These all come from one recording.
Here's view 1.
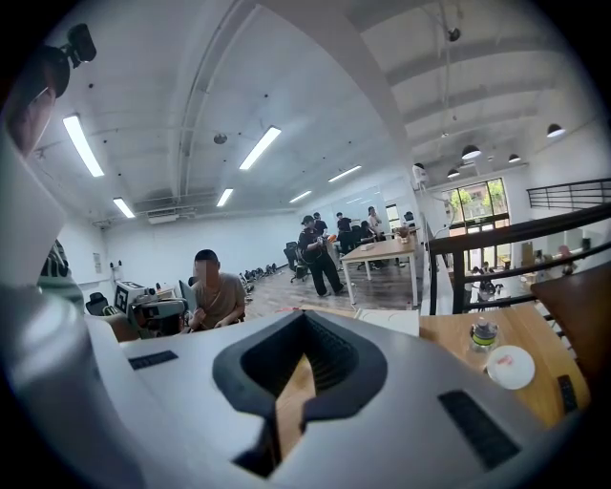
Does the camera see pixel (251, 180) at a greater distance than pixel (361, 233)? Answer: yes
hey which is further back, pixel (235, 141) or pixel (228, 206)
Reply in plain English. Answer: Pixel (228, 206) is further.
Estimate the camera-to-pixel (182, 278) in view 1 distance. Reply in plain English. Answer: The depth is 3.77m.
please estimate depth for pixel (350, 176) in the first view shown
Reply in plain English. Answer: Maybe 5.12m.
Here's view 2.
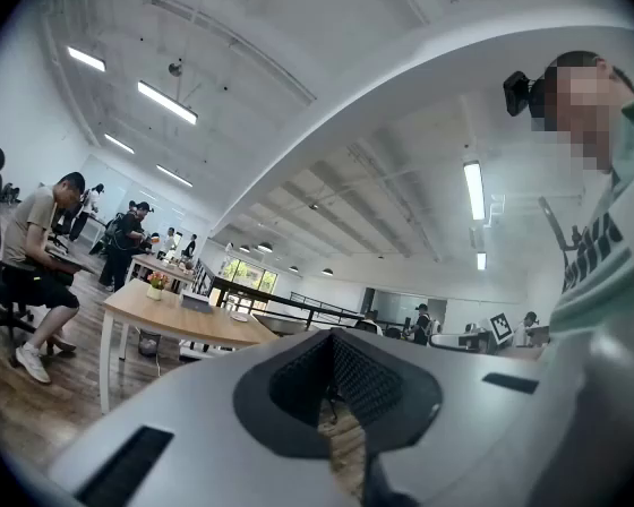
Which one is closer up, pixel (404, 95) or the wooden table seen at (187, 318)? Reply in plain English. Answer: That's pixel (404, 95).
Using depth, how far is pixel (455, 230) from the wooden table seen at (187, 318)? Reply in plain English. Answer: That's roughly 4.88m.
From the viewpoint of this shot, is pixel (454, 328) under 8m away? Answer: yes
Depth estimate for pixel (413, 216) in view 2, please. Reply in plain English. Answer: Close to 3.28m.
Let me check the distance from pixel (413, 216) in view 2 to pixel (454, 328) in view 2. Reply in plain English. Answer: I get 3.87m.
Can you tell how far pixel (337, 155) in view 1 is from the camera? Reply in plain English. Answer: Looks like 4.54m.
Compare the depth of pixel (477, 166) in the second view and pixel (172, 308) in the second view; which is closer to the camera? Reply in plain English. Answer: Pretty sure it's pixel (172, 308) in the second view.
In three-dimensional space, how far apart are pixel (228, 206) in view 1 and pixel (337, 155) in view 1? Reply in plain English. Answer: It comes to 4.42m.
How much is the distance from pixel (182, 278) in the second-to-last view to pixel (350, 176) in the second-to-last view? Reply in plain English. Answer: Roughly 6.99m.
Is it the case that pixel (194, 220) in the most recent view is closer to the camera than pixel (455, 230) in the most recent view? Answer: no
